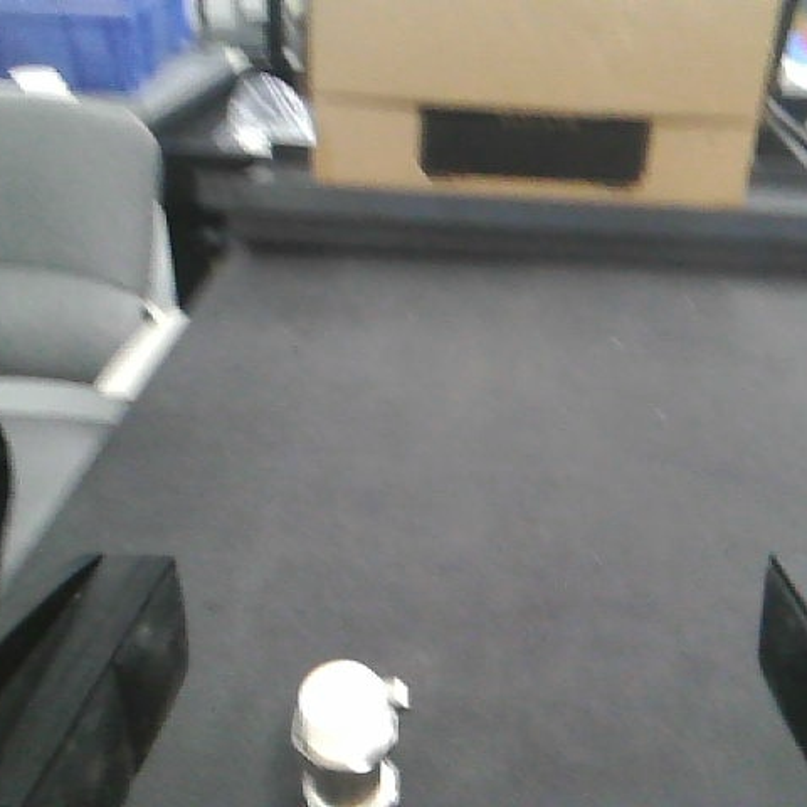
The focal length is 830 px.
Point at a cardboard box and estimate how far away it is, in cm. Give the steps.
Position in the image: (525, 79)
Edges: (315, 103), (760, 103)
Apparent size = 760 − 315 = 445 px
Physical size ≈ 45.9 cm
Distance = focal length × physical size ÷ apparent size = 830 × 45.9 ÷ 445 = 85.6 cm
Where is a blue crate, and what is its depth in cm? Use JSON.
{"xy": [106, 46], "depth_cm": 137.3}
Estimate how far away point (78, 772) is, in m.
0.082
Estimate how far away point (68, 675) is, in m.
0.088
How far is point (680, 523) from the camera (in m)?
0.559
